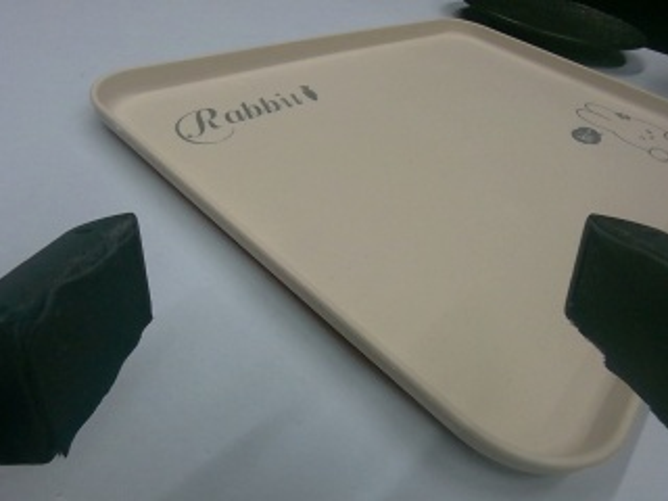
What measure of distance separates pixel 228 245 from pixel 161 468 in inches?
3.36

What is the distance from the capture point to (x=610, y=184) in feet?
0.874

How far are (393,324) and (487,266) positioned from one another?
0.191 ft

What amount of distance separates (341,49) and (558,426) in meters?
0.298

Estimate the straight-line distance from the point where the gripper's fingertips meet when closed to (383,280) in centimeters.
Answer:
6.4

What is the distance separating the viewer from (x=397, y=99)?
11.89 inches

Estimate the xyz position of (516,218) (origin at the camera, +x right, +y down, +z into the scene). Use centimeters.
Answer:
(8.9, -1.6, 22.3)

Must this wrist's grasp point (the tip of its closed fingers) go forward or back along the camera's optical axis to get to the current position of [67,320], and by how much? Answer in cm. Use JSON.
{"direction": "back", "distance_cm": 4.9}

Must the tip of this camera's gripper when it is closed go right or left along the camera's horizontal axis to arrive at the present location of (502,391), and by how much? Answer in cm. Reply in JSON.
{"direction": "right", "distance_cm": 4.6}

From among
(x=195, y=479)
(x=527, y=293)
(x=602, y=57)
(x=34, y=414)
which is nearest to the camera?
(x=34, y=414)

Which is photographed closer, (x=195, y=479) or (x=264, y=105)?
(x=195, y=479)

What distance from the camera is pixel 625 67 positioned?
0.475 metres

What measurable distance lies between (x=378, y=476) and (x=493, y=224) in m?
0.136

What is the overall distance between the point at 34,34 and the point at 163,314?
0.252 m

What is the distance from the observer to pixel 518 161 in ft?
0.878

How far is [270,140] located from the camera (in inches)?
9.23

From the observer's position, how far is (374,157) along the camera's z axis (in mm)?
241

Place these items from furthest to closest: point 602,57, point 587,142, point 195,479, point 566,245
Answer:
point 602,57 > point 587,142 > point 566,245 > point 195,479

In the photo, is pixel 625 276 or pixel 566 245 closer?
pixel 625 276

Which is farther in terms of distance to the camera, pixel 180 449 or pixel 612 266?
pixel 180 449

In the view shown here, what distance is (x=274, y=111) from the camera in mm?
258

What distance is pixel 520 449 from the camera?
4.79 inches

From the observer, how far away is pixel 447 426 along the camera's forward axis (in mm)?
130

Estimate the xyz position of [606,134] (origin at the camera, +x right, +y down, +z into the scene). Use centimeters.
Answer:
(19.2, -8.2, 32.1)

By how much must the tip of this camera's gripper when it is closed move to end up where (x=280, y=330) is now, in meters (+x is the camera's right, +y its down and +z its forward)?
(-0.025, 0.025, 0.038)

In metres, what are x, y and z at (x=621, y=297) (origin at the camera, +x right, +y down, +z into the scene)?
(0.048, 0.008, 0.076)
